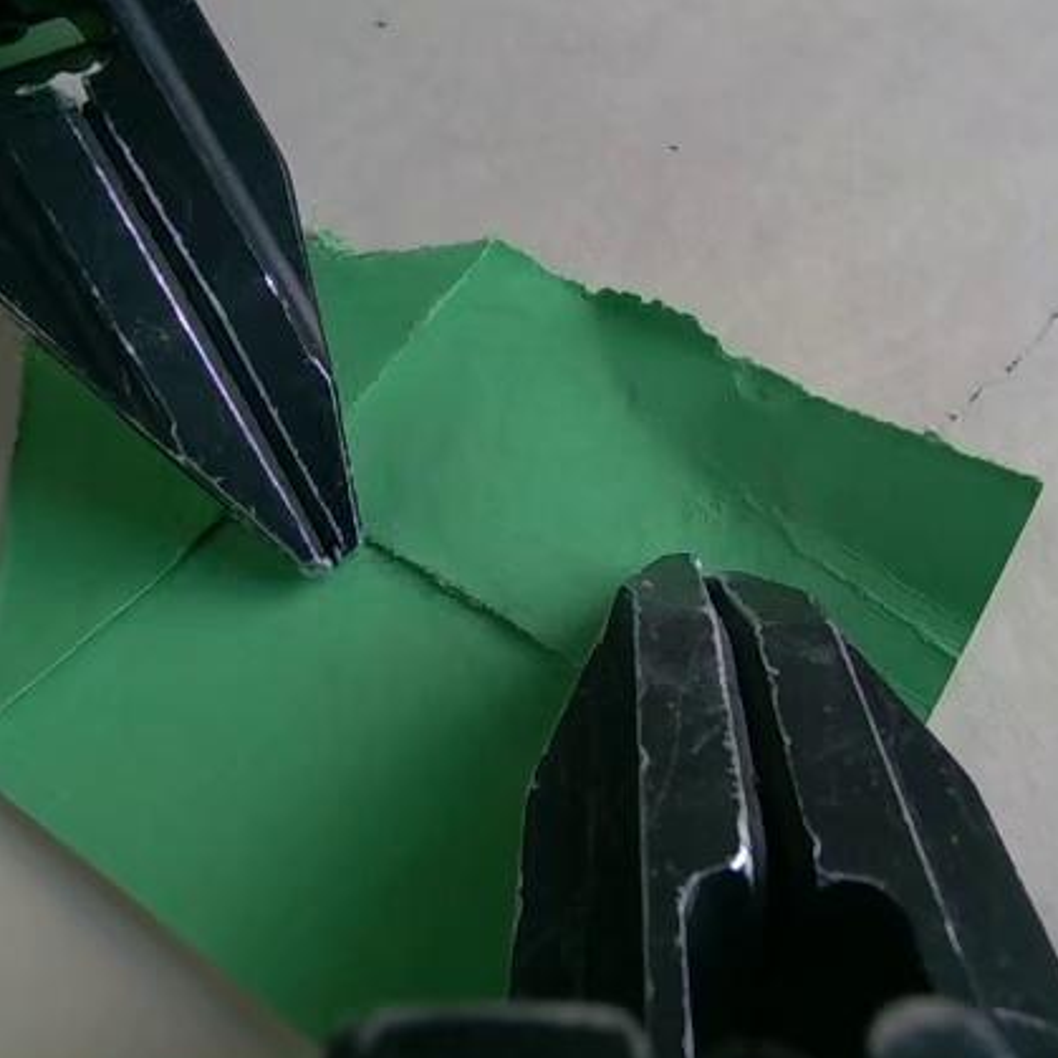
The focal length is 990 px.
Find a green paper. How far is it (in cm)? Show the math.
Location: (291, 758)
Edge pixels: (263, 998), (595, 293)
Apparent size = √((595 − 263)² + (998 − 293)²) = 779 px
Real size ≈ 8.4 cm
Depth = focal length × real size ÷ apparent size = 990 × 8.4 ÷ 779 = 10.7 cm
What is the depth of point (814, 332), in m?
0.127
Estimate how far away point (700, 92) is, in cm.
15.1
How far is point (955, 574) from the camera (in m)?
0.107
